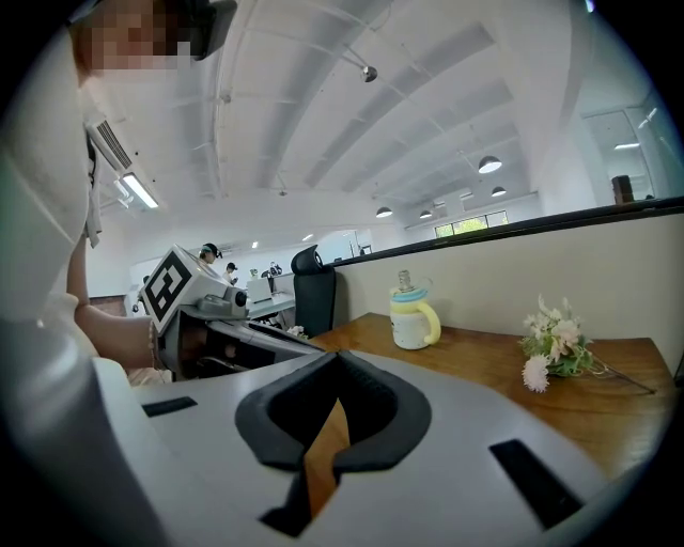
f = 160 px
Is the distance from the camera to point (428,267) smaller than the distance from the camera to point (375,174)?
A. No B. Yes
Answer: B.
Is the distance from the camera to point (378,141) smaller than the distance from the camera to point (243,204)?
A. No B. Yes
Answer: B.
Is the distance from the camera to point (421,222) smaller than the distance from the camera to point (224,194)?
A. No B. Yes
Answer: A.
